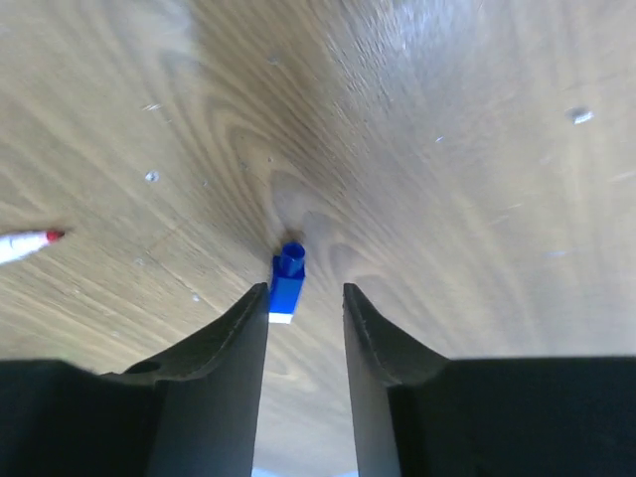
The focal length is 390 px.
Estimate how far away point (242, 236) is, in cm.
15.0
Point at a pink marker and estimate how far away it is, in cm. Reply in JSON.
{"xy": [16, 245], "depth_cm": 13.5}
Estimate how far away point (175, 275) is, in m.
0.162
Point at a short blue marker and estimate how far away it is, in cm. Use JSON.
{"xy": [288, 273], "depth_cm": 15.2}
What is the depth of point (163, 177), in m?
0.129
